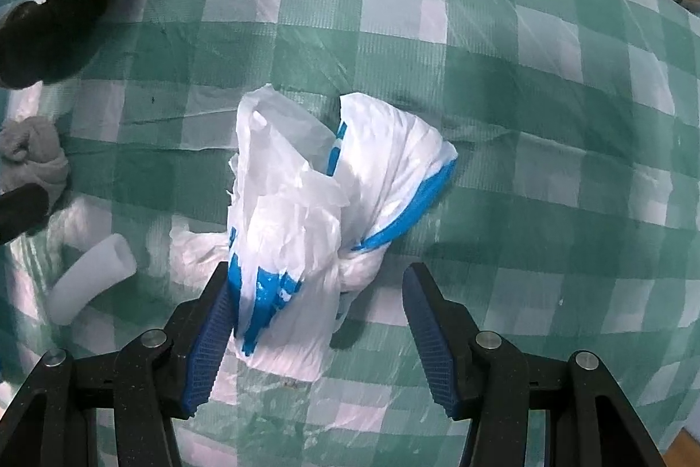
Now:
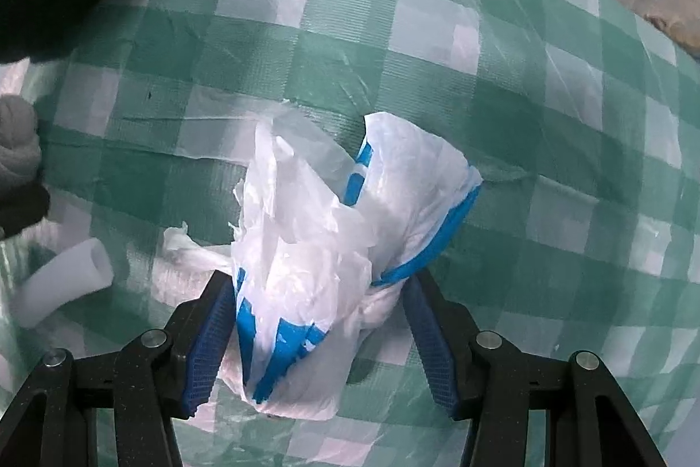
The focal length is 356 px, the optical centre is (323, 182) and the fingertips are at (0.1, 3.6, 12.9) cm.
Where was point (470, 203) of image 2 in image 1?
[445, 174]
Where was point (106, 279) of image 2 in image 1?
[130, 269]
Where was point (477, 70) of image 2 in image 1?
[446, 38]
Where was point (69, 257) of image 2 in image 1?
[95, 254]
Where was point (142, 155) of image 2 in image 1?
[152, 153]
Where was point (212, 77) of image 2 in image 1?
[206, 76]
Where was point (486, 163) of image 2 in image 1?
[465, 125]
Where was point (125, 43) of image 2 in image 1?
[127, 56]
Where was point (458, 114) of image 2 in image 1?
[431, 82]
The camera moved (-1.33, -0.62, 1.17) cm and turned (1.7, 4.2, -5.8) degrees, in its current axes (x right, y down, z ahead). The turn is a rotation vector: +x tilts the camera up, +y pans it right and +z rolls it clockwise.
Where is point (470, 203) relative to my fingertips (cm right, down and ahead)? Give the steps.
Same point in image 1: (445, 174)
Lens distortion: small
With the camera's turn undone = (445, 174) rotated by (-1.7, -4.2, 5.8) degrees = (416, 195)
Disparity in x = 416 - 470 = -54 px
Pixels from centre = 416 - 323 = 93 px
Depth = (focal length * move right - pixels from centre * move ahead) / disparity = (356 * (-1.33) - 93 * 1.17) / (-54) = (-473.48 - 108.81) / (-54) = -582.29 / (-54) = 10.8 cm
Right of the camera: about 4.8 cm
Down from the camera: about 0.7 cm
Offset = (right, down, depth) - fingertips = (4.8, 0.7, 10.8) - (0.1, 3.6, 12.9) = (4.7, -2.9, -2.1) cm
Between the fingers? no
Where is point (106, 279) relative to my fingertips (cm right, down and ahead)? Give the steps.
Same point in image 1: (130, 269)
Lens distortion: too large to triangulate
Depth by eye: about 11.8 cm
Right of the camera: about -8.6 cm
Down from the camera: about 3.8 cm
Offset = (right, down, depth) - fingertips = (-8.6, 3.8, 11.8) - (0.1, 3.6, 12.9) = (-8.7, 0.2, -1.1) cm
Between the fingers? no
